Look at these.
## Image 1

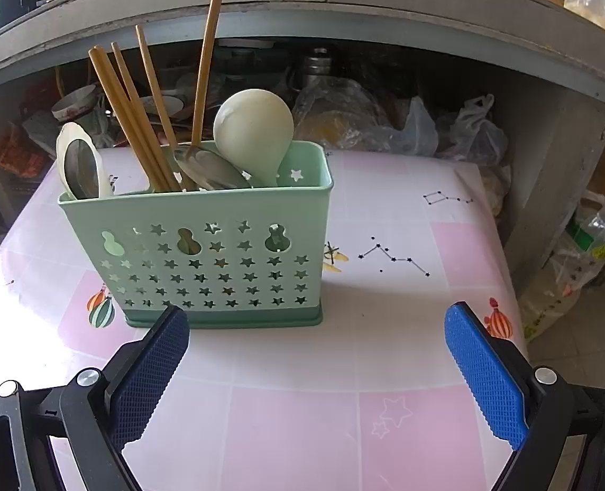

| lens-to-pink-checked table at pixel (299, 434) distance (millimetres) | 208 |
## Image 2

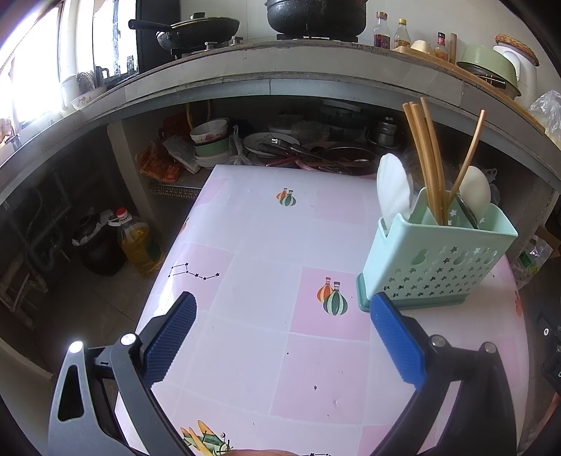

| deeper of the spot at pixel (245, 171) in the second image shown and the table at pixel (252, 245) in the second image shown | spot at pixel (245, 171) in the second image shown |
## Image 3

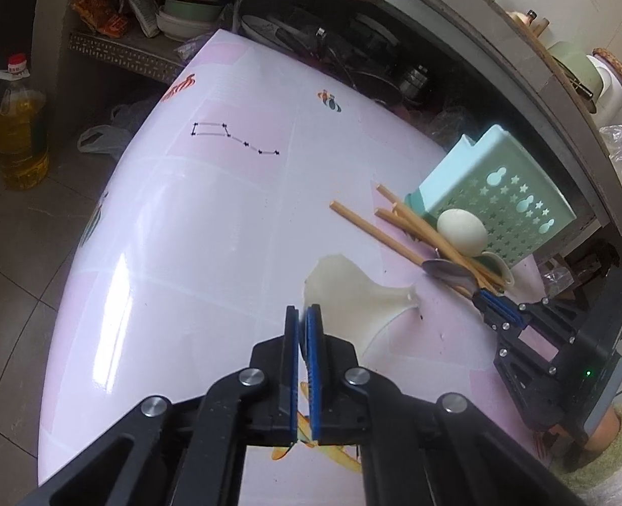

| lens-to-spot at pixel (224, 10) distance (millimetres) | 531 |
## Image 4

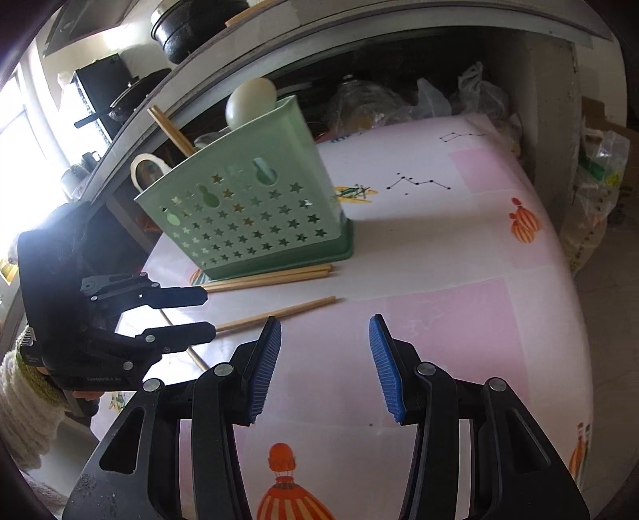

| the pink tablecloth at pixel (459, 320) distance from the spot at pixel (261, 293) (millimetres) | 181 |
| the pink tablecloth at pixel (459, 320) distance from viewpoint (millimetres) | 147 |
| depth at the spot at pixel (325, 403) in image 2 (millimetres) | 167 |
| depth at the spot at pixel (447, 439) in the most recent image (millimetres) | 46 |
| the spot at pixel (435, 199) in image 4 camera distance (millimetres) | 230 |
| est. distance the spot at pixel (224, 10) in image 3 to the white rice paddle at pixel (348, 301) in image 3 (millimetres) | 720 |
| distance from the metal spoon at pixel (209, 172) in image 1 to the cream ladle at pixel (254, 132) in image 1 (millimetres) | 40 |
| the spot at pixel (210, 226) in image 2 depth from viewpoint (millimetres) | 349 |
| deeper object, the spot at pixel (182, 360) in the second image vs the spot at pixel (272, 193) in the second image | spot at pixel (272, 193) in the second image |
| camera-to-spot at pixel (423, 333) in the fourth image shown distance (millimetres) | 152 |
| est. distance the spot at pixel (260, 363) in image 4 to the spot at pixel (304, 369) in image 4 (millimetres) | 94 |
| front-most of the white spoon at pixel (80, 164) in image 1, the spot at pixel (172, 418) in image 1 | white spoon at pixel (80, 164) in image 1 |
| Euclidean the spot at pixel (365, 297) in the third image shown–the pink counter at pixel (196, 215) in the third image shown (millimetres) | 115 |
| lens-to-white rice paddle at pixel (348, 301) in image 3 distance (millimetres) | 161 |
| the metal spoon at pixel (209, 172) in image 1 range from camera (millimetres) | 207 |
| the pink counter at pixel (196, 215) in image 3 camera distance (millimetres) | 187 |
